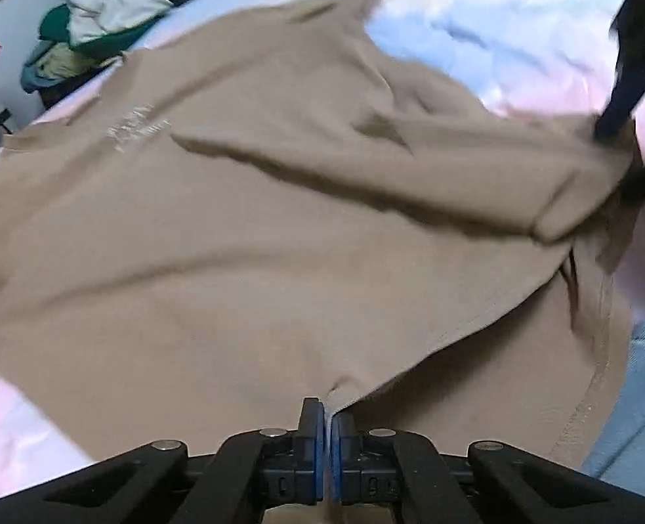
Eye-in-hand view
<question>Pixel x=247, y=94: how much farther than pixel x=216, y=270? Round it.</question>
<answer>14 cm</answer>
<question>Pixel x=126, y=324: how much farther than pixel x=523, y=234? Round it.</question>
<answer>5 cm</answer>
<question>Pixel x=39, y=23: how much farther than pixel x=153, y=296? Round it.</question>
<answer>106 cm</answer>
